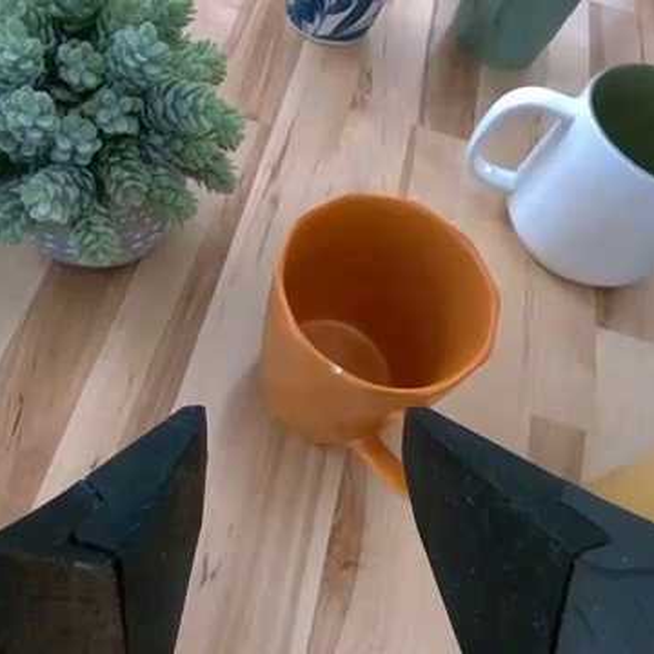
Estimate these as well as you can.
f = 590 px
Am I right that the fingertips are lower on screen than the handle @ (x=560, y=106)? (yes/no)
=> Yes.
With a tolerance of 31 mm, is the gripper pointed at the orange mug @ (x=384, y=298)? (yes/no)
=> no
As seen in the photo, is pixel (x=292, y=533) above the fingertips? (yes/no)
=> No.
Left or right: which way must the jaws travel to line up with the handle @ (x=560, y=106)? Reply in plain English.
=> I'm going with right.
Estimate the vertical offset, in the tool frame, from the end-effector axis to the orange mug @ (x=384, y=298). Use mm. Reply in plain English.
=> It's 28 mm down.
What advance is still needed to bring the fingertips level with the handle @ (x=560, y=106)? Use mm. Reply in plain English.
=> Still 235 mm.
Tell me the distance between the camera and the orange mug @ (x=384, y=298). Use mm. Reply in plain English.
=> About 288 mm.
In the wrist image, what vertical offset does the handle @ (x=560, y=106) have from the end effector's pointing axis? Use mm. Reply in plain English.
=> Around 62 mm up, I think.
